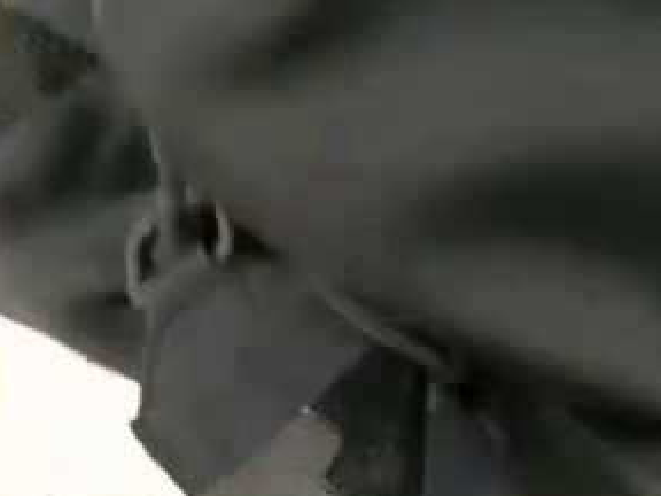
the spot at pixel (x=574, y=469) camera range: 7.2 cm
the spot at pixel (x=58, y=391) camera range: 19.0 cm
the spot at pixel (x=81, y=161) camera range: 15.0 cm
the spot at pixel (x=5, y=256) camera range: 14.4 cm
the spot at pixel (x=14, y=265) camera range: 14.4 cm
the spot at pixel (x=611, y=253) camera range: 7.6 cm
